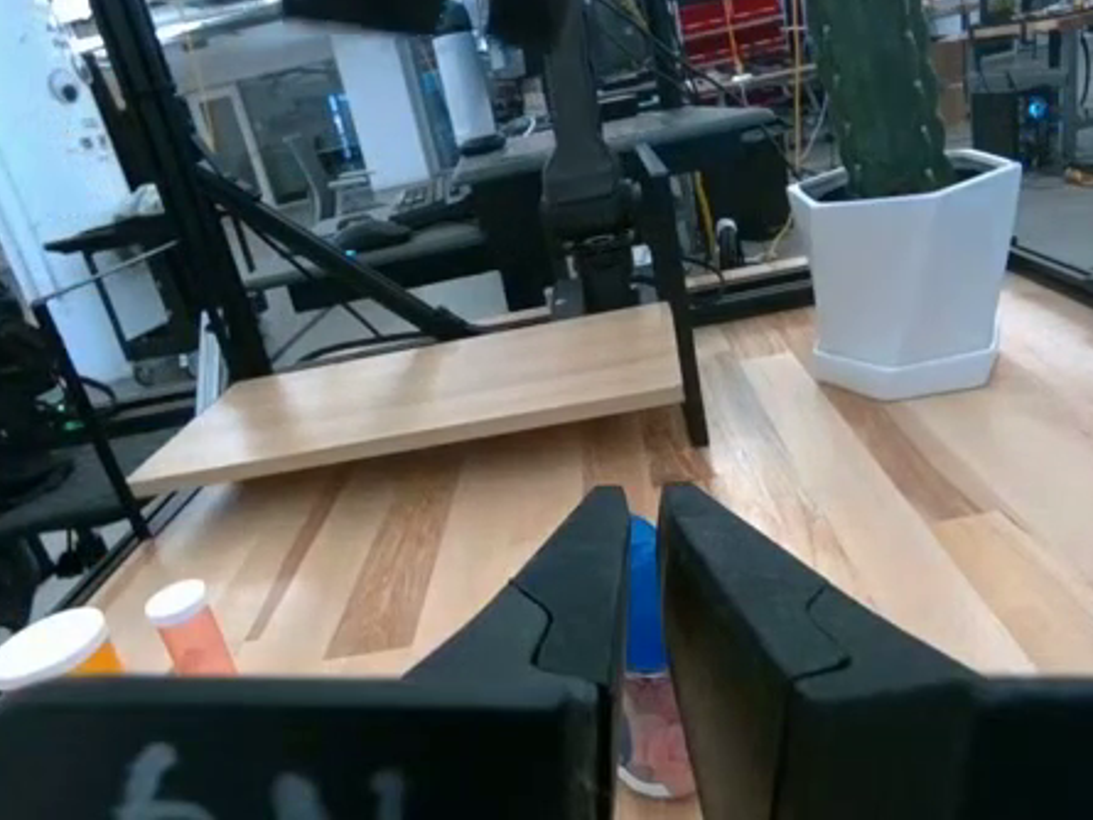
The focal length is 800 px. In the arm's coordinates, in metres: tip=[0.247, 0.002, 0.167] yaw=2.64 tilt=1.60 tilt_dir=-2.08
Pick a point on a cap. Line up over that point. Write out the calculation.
Cap: at (47, 649)
Going straight down, the gripper lands: below the image
Offset right in the image ~ -0.270 m
Offset up in the image ~ 0.193 m
Image right, in the arm's axes = (cos(yaw), sin(yaw)) = (cos(2.64), sin(2.64)) = (-0.877, 0.481)
Image up, in the arm's axes = (-sin(yaw), cos(yaw)) = (-0.481, -0.877)
Move = offset right * image right + offset up * image up = -0.270 * (-0.877, 0.481) + 0.193 * (-0.481, -0.877) = (0.144, -0.299) m
Goal = tip + move = (0.247, 0.002) + (0.144, -0.299) = (0.391, -0.297) m
Length of the move = sqrt(0.144**2 + (-0.299)**2) = 0.332 m
Lined up before the move (within 0.02 m)? 0.332 >= 0.02, so no
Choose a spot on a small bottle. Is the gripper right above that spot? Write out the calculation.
Small bottle: at (178, 610)
Going straight down, the gripper lands: below the image
Offset right in the image ~ -0.223 m
Offset up in the image ~ 0.218 m
Image right, in the arm's axes = (cos(yaw), sin(yaw)) = (cos(2.64), sin(2.64)) = (-0.877, 0.481)
Image up, in the arm's axes = (-sin(yaw), cos(yaw)) = (-0.481, -0.877)
Move = offset right * image right + offset up * image up = -0.223 * (-0.877, 0.481) + 0.218 * (-0.481, -0.877) = (0.091, -0.298) m
Goal = tip + move = (0.247, 0.002) + (0.091, -0.298) = (0.338, -0.296) m
Length of the move = sqrt(0.091**2 + (-0.298)**2) = 0.312 m
Lined up (within 0.02 m)? 0.312 >= 0.02, so no
